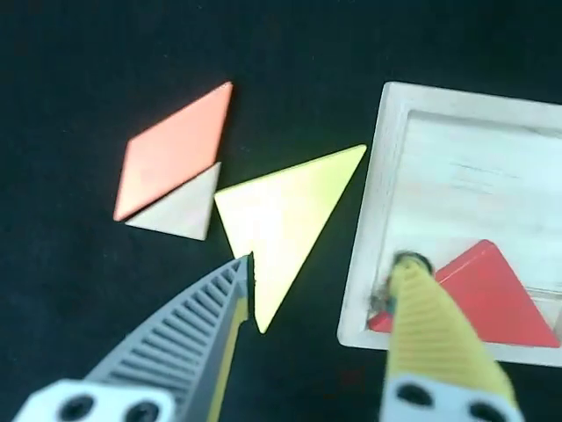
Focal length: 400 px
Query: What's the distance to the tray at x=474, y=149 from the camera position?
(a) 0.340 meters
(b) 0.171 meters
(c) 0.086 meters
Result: b
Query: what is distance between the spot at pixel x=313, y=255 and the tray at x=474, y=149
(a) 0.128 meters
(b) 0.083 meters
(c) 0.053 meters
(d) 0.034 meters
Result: b
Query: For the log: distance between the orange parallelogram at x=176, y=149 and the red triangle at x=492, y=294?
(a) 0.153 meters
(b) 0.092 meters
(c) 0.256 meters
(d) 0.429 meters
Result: a
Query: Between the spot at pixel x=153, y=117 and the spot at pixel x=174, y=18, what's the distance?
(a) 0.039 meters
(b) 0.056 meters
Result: a
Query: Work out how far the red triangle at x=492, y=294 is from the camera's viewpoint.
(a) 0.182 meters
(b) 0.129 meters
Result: a
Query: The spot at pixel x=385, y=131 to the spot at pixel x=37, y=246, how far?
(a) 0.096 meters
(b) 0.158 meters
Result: b
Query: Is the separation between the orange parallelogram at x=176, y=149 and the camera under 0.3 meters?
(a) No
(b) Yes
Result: b
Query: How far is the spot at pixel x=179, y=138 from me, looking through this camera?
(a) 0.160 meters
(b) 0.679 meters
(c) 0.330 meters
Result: a
